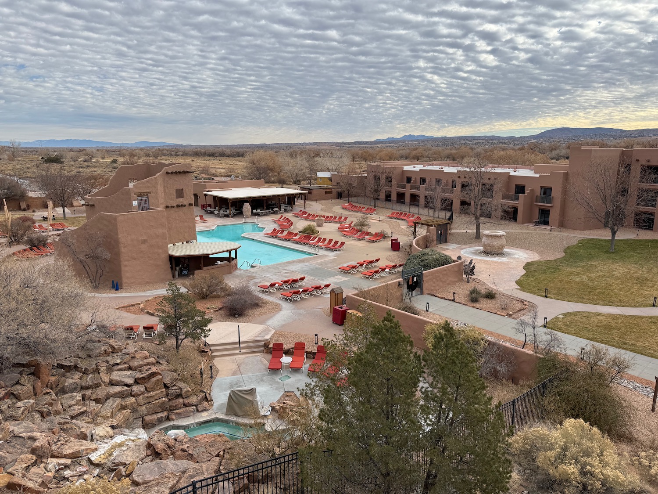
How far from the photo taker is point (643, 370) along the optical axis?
14570 millimetres

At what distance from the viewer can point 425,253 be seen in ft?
83.4

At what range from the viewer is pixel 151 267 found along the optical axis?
24.9 m

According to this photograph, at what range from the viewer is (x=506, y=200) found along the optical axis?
141 feet

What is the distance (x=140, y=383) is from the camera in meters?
13.6

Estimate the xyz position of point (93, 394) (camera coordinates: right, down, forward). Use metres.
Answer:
(-6.85, 4.27, 12.91)

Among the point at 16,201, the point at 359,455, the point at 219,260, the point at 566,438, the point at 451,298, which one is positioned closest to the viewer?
the point at 359,455

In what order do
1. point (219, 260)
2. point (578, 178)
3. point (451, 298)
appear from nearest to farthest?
point (451, 298)
point (219, 260)
point (578, 178)

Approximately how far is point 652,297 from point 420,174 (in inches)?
1325

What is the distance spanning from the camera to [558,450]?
8844 mm

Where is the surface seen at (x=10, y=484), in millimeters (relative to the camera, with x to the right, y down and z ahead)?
(-5576, 4150, 7789)

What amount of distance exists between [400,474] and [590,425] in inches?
276

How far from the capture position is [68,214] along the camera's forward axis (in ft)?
163

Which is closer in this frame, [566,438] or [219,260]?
[566,438]

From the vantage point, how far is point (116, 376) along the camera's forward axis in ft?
45.2

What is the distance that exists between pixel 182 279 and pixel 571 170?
32.9m

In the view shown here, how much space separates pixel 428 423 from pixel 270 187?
5369 cm

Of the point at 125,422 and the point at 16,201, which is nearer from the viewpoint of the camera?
the point at 125,422

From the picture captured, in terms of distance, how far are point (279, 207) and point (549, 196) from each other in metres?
28.9

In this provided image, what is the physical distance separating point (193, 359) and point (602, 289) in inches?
800

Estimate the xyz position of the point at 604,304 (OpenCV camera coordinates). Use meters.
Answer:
(12.98, 2.69, 20.94)

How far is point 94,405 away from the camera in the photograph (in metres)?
12.5

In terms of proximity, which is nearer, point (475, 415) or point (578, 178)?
point (475, 415)
